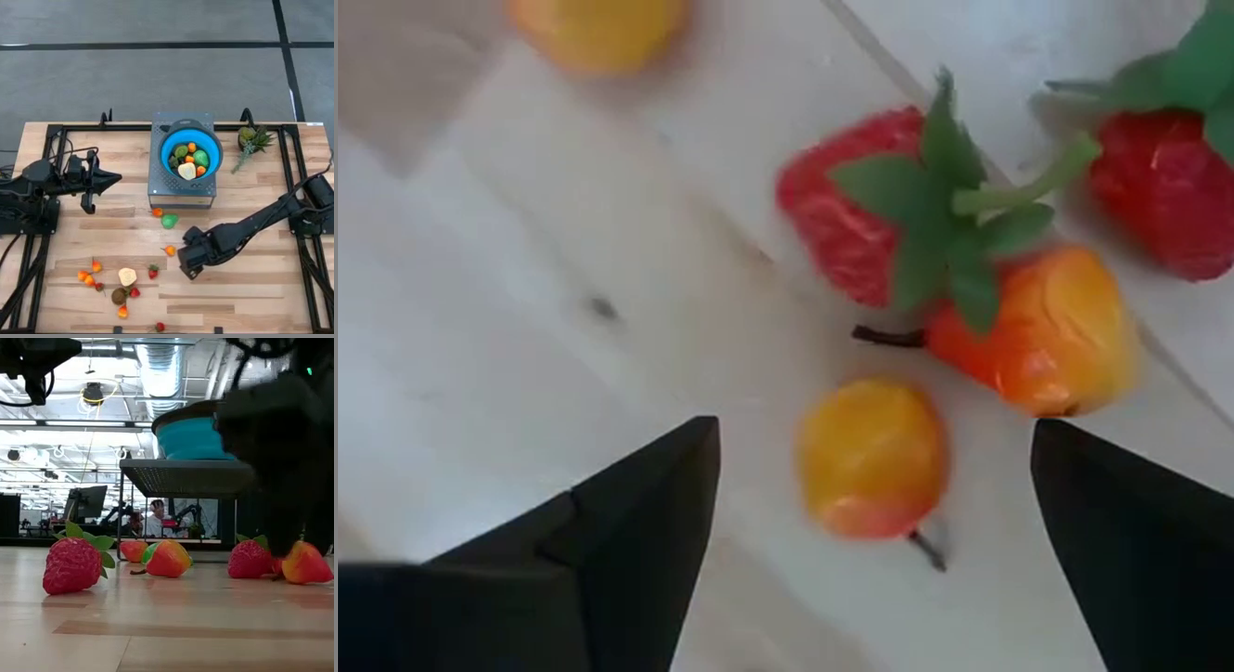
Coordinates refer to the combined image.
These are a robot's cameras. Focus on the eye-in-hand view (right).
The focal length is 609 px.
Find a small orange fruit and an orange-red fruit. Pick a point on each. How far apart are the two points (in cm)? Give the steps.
Small orange fruit: pixel (868, 457), depth ≈ 10.4 cm
Orange-red fruit: pixel (1044, 336), depth ≈ 9.4 cm
Gap in the image plane ≈ 3.4 cm
Depth gap = 10.4 - 9.4 = 1.0 cm
Distance = sqrt(gap in the image plane^2 + depth gap^2) = sqrt(3.4^2 + 1.0^2) = 3.5 cm
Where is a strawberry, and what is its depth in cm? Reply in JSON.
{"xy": [867, 224], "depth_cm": 8.9}
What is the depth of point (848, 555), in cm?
13.6
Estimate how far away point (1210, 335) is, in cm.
11.6
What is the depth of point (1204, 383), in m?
0.118
